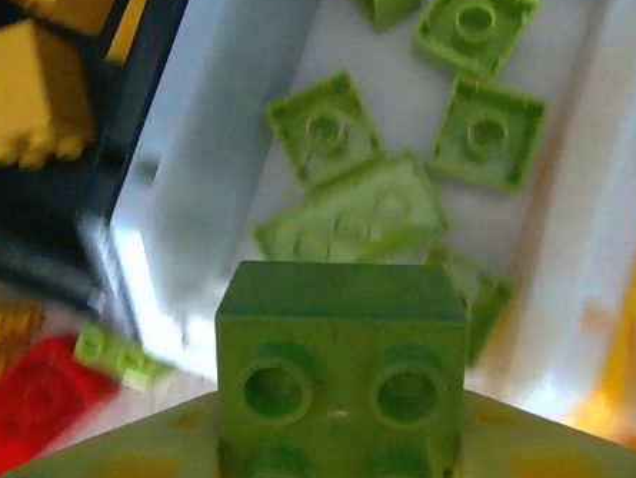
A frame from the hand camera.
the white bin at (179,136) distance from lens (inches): 5.5
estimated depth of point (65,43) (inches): 8.5
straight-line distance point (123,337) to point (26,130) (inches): 3.2
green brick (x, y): (342,352)
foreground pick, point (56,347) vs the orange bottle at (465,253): No orange bottle visible
